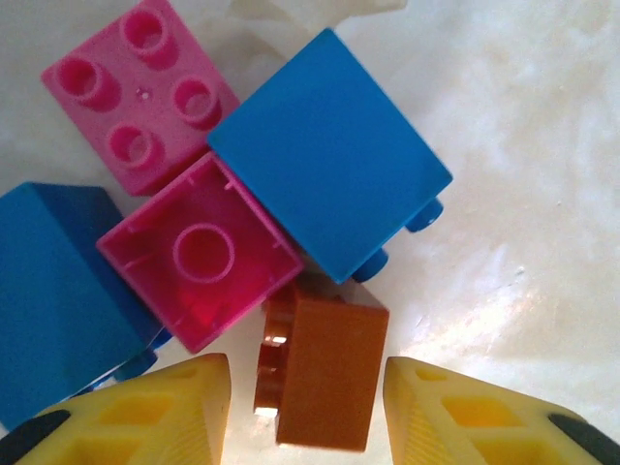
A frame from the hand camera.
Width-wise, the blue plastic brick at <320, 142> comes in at 3.8 cm.
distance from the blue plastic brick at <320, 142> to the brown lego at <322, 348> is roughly 4.1 cm
